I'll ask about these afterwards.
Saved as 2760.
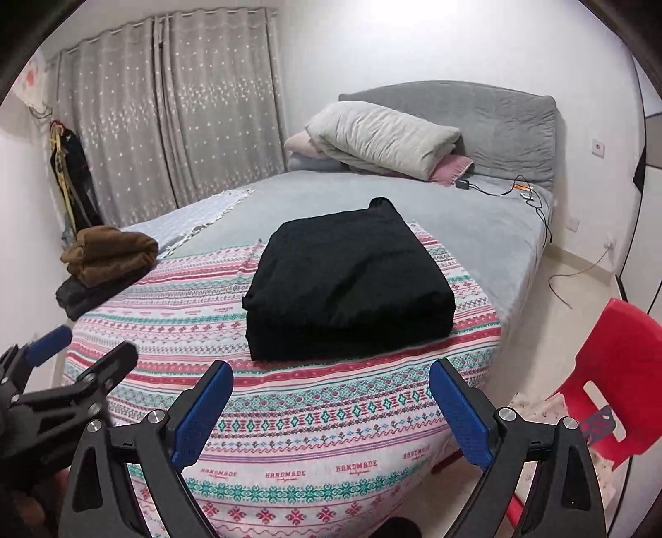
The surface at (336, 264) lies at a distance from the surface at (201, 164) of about 2433 mm.
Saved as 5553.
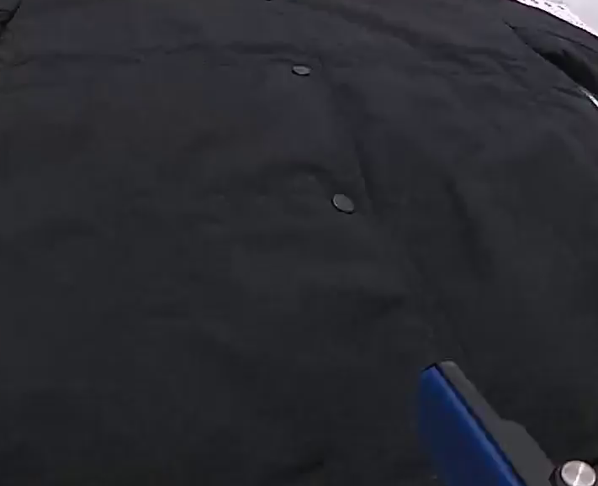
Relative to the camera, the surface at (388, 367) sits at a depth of 211 mm.
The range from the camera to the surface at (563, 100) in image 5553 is 419 mm.
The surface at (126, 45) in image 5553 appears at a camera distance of 381 mm.
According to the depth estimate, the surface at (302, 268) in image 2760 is 351 mm from the camera.
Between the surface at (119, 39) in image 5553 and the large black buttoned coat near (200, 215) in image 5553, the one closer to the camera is the large black buttoned coat near (200, 215) in image 5553.
